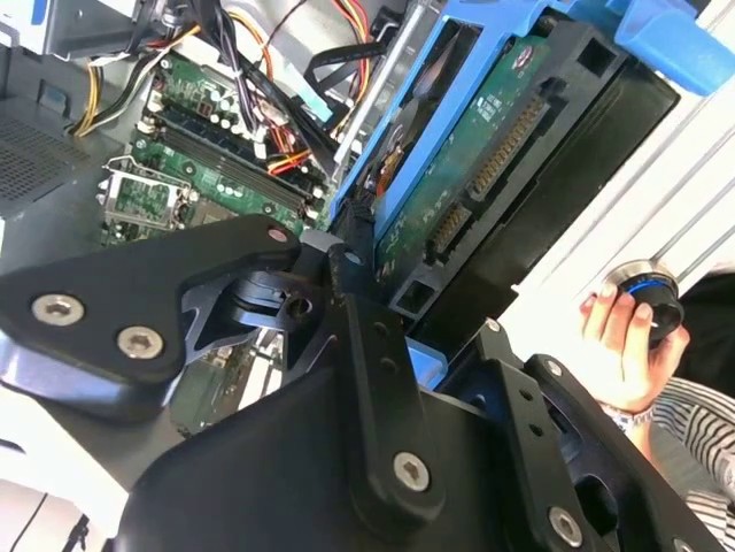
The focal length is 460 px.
Prompt: At what distance from the camera does the connectors near [494, 173] appear? Report lengths in centimeters. Roughly is fine.
Response: 10 centimetres.

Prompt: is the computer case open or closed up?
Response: It's open, with the boards and wires inside exposed.

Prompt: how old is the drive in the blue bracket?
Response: can't tell from a photo

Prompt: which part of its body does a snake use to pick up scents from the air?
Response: It flicks its tongue to collect scent particles.

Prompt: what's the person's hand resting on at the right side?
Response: a round black knob-like device

Prompt: Tell me the distance from the viewpoint to the spot at [467, 83]. Report lengths in centimeters. Roughly is fine.
Response: 12 centimetres.

Prompt: How far away does the spot at [57, 519] sit from the point where this was shot? Report lengths in centimeters. Roughly is fine.
Response: 123 centimetres.

